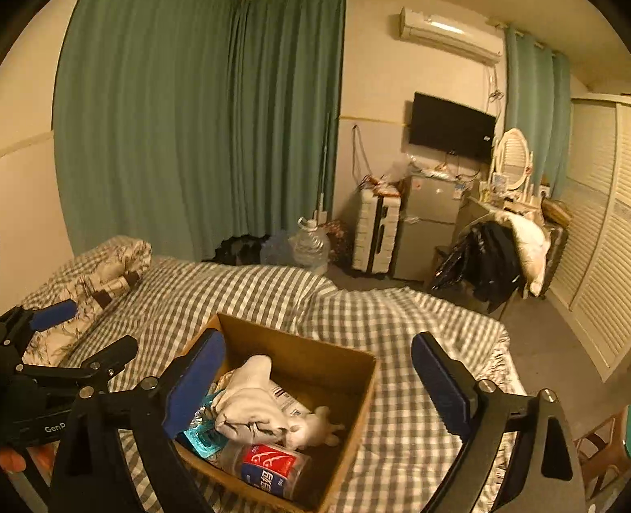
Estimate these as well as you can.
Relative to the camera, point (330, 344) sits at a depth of 27 cm.
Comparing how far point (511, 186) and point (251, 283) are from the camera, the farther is point (511, 186).
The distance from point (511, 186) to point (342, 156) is 149 cm.
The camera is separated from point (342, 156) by 192 cm.
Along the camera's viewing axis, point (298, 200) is 218 cm out.
